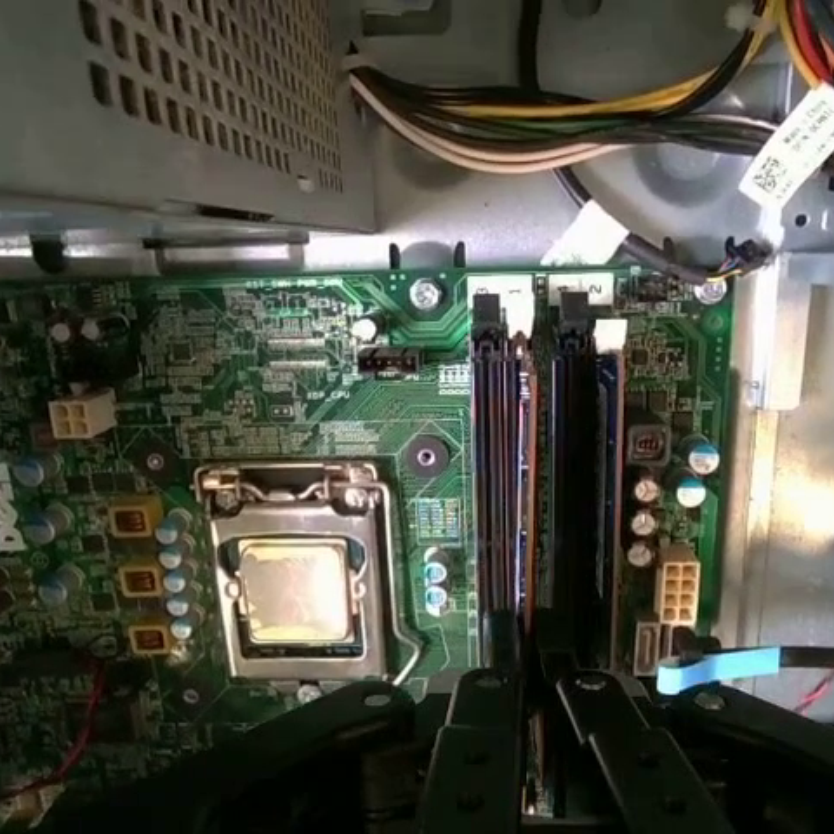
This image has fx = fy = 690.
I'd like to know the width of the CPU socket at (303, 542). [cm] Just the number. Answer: 4.9
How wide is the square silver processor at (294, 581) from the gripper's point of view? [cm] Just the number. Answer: 3.0
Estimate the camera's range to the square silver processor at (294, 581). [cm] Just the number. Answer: 19.1
